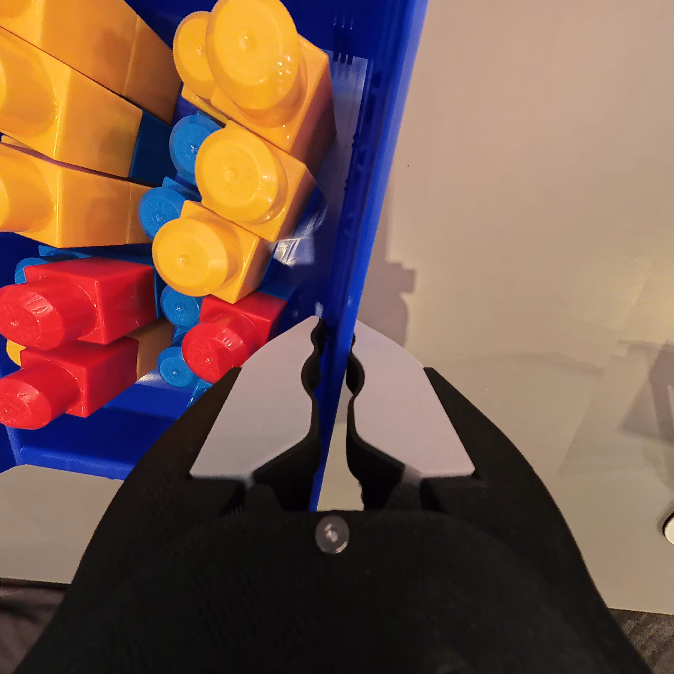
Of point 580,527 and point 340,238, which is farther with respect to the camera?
point 580,527

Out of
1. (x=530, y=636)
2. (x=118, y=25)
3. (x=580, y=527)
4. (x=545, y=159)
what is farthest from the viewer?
(x=580, y=527)

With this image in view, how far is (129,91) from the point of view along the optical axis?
0.417ft

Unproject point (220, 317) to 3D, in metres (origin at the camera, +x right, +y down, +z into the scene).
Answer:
(-0.050, -0.008, 0.120)

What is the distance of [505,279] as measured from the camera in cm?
19.2

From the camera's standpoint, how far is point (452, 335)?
0.679 ft

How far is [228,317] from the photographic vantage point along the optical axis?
0.395ft

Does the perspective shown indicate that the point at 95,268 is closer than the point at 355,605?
No

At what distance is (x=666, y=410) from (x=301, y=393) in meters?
0.360

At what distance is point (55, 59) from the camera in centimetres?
9.5

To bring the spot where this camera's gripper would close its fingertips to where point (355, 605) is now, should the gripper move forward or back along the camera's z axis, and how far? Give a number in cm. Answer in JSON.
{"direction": "back", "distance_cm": 10.3}

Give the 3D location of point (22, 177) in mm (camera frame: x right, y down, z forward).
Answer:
(-113, -57, 101)

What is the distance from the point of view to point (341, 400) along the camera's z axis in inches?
9.11

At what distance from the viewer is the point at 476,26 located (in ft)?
0.482

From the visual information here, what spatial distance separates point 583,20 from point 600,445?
32.4 cm

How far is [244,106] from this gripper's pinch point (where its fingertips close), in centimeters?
9.1

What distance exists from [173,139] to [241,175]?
0.057 m

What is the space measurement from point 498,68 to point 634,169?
0.100 meters

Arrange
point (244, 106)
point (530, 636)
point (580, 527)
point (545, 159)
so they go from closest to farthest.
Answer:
point (530, 636) < point (244, 106) < point (545, 159) < point (580, 527)

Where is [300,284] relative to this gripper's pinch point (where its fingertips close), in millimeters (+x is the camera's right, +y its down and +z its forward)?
(-23, -28, 43)

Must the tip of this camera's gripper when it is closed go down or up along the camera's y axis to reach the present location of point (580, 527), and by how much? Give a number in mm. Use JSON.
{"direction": "down", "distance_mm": 216}

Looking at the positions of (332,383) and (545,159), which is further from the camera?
(545,159)

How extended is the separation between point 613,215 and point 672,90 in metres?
0.063

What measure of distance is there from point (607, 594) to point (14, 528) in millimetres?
681

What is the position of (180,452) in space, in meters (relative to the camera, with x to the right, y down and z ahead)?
(-0.038, 0.028, 0.068)

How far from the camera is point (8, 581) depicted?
36.5 centimetres

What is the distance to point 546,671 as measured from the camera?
0.037m
